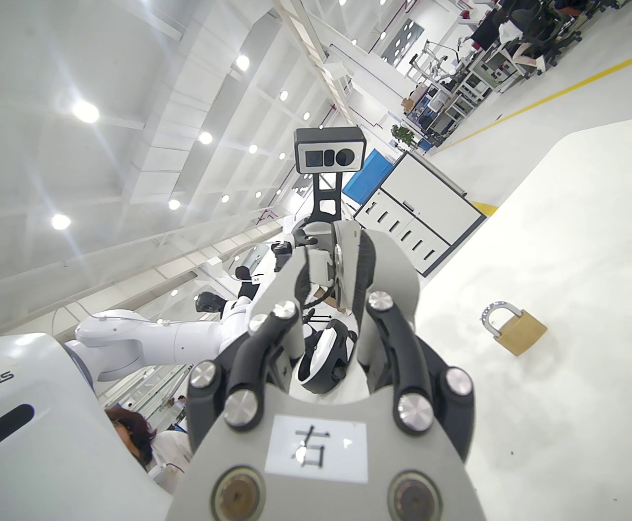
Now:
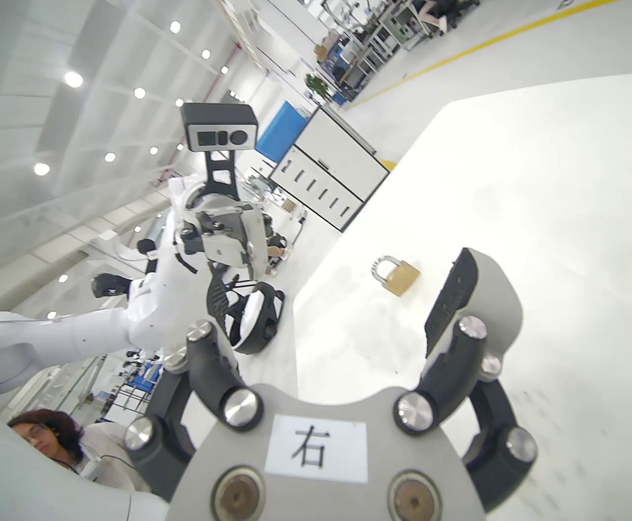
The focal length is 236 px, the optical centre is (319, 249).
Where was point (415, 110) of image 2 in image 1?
[515, 150]
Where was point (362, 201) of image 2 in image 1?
[450, 245]
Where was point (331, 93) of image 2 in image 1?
[416, 140]
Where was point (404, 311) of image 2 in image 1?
[525, 375]
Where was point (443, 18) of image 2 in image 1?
[541, 57]
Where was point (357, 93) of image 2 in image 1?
[444, 139]
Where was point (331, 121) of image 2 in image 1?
[418, 164]
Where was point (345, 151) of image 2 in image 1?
[433, 193]
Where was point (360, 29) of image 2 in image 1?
[448, 79]
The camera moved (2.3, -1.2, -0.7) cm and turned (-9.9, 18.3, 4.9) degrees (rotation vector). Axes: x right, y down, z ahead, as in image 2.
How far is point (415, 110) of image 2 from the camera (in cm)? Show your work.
In image 1: (515, 150)
Lens distortion: too large to triangulate
Depth by eye ~ 259.3 cm
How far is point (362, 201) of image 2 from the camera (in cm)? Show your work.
In image 1: (450, 245)
Lens distortion: small
Without the rotation = (450, 245) rotated by (9.9, -18.3, -4.9) degrees = (363, 199)
Disparity in y = 199 - 201 = -2 px, too small to triangulate
Depth by eye ~ 235.2 cm
